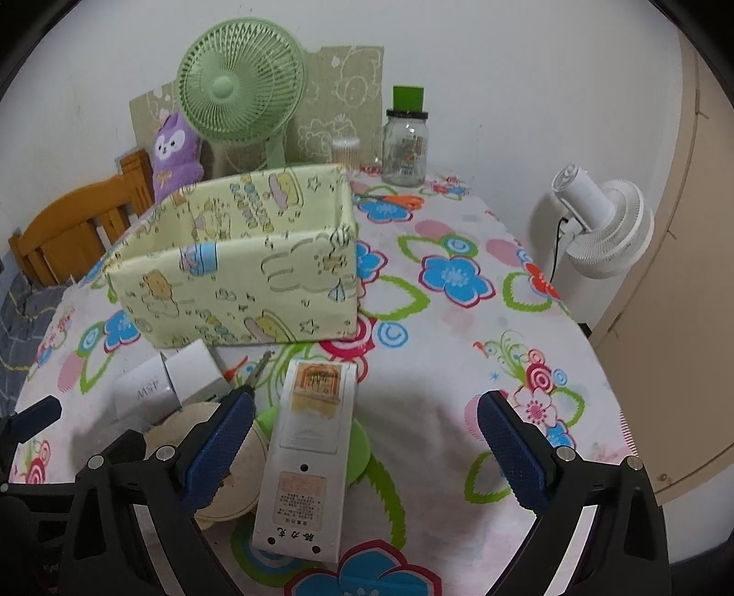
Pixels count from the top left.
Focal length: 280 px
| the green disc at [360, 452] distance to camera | 0.16 meters |
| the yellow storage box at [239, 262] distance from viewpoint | 0.16 meters |
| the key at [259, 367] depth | 0.21 meters |
